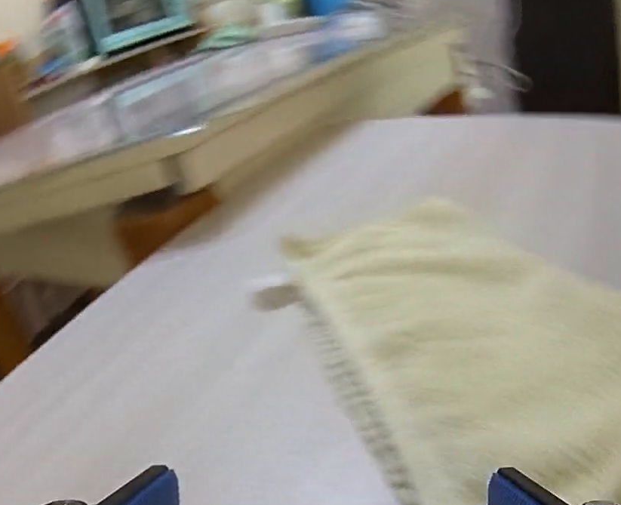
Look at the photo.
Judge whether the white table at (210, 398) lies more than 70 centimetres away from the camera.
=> No
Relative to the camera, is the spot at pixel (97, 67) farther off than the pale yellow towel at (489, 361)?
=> Yes
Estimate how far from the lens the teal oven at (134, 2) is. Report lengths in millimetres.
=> The camera is 1831 millimetres from the teal oven at (134, 2).
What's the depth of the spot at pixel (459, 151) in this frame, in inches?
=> Estimated at 21.5 inches.
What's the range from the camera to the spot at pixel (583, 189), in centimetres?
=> Maybe 41.6 centimetres.
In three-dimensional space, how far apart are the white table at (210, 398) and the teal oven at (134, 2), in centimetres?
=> My estimate is 192.5 centimetres.
